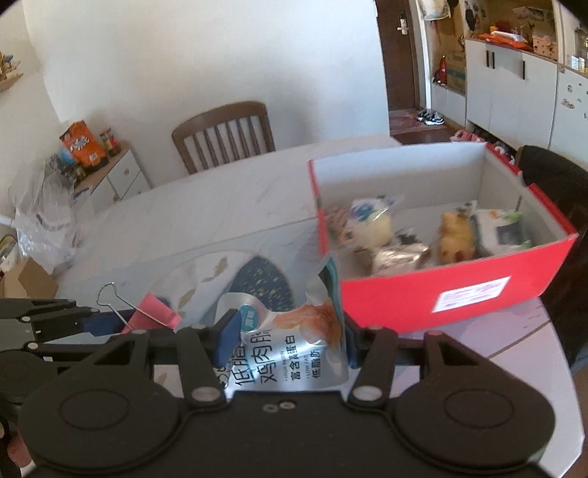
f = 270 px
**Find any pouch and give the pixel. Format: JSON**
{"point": [290, 353]}

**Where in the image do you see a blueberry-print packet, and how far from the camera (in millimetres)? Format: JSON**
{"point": null, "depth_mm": null}

